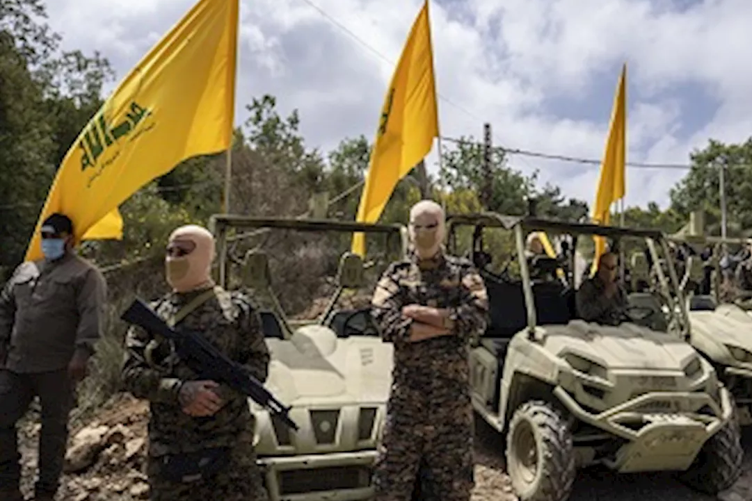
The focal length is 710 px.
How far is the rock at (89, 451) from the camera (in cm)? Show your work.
Edges: (99, 425), (69, 472)
True span: about 38.1 cm
Apparent span = sqrt((99 - 69)^2 + (472 - 425)^2) = 56 px
Distance = focal length * true span / apparent span = 710 * 38.1 / 56 = 483.1 cm
